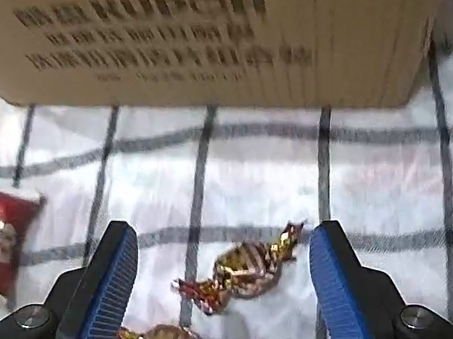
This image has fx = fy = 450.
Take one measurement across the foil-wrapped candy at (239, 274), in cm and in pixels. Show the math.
True span ≈ 5.2 cm
Endpoints: (189, 299), (294, 247)
Span in the image = √((294 - 189)² + (299 - 247)²) = 117 px
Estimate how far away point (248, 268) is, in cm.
18.0
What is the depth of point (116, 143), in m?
0.237
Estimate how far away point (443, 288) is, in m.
0.171
